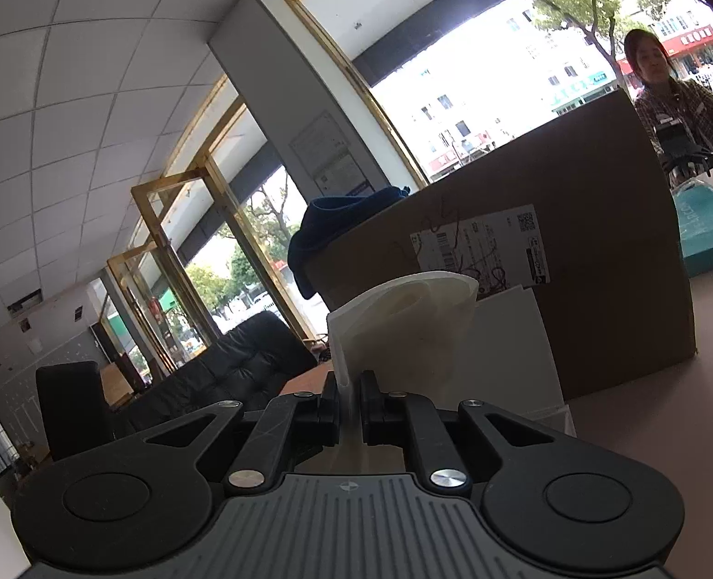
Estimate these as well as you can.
Which one is farther, camera-wise: the spot at pixel <202, 445> or the spot at pixel <609, 204>? Answer: the spot at pixel <609, 204>
Which one is farther, camera-wise: the spot at pixel <279, 201> or the spot at pixel <554, 258>? Answer: the spot at pixel <279, 201>
Which one is farther, camera-wise: the spot at pixel <234, 312> or the spot at pixel <504, 299>? Answer: the spot at pixel <234, 312>
distance camera the spot at pixel <72, 271> Answer: roughly 345.9 cm
